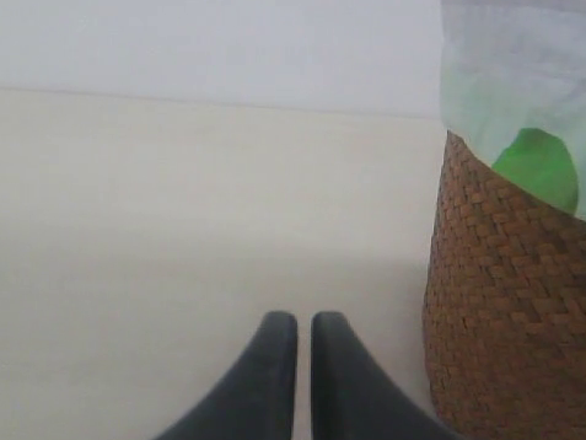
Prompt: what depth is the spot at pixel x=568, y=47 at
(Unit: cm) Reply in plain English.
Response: From where the picture was taken, the spot at pixel x=568, y=47 is about 19.6 cm away.

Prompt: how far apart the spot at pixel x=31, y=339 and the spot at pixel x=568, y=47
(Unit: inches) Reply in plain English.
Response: The real-world distance between the spot at pixel x=31, y=339 and the spot at pixel x=568, y=47 is approximately 12.8 in.

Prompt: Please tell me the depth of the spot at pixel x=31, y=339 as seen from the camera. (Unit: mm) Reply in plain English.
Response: The spot at pixel x=31, y=339 is at a depth of 369 mm.

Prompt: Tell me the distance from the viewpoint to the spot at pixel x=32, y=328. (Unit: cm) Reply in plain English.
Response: The distance from the camera to the spot at pixel x=32, y=328 is 37.6 cm.

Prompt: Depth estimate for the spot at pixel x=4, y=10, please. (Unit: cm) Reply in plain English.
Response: Looking through the camera, the spot at pixel x=4, y=10 is about 61.6 cm away.

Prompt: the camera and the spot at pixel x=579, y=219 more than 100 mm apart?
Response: Yep.

